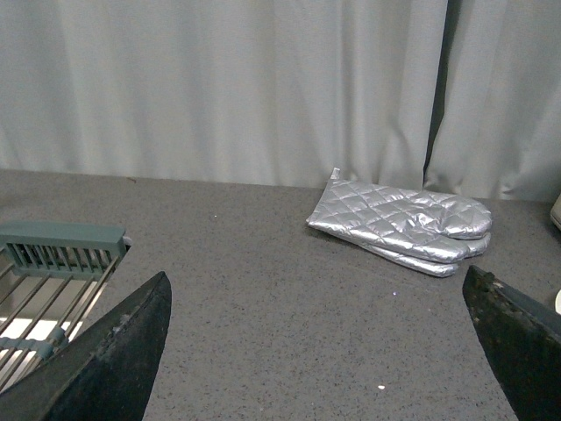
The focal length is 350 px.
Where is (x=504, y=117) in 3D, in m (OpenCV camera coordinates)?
(0.372, -0.162, 0.575)

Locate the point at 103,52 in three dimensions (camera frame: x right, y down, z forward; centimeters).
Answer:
(-27.9, -25.9, 55.0)

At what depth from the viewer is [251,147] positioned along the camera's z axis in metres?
0.62

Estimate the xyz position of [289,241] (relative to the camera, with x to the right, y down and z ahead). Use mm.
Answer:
(14, 39, 523)

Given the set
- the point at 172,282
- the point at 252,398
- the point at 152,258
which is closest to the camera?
the point at 252,398

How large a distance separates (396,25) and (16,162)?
0.72 m

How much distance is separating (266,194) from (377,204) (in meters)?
0.20

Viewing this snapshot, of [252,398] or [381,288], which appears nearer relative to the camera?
[252,398]

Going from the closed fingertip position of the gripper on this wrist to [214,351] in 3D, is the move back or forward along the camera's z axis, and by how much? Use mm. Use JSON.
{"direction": "forward", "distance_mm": 265}

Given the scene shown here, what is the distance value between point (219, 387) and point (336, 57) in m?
0.47

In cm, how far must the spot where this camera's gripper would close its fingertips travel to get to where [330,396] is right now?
27.9

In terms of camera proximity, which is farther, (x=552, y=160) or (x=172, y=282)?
(x=552, y=160)

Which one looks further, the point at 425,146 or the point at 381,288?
the point at 425,146

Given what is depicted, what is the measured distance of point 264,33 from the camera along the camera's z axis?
1.709ft

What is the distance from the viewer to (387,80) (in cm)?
54.6

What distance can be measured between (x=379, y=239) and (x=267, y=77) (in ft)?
1.00

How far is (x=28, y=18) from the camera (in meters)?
0.53

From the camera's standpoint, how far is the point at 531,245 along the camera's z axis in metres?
0.54

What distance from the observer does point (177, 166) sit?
0.65 metres

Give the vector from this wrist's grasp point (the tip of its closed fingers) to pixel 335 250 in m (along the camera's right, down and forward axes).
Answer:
(0.070, 0.032, 0.408)

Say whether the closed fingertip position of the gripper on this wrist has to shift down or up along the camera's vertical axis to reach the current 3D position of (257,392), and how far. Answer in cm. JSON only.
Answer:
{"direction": "down", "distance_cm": 15.1}

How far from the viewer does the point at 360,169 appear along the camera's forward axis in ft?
2.06

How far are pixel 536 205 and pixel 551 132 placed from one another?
0.14 meters

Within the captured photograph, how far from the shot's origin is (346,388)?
338 mm

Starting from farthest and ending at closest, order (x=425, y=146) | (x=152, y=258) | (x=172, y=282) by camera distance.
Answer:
(x=425, y=146), (x=152, y=258), (x=172, y=282)

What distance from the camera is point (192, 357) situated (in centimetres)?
36.0

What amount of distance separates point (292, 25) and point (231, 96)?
5.61 inches
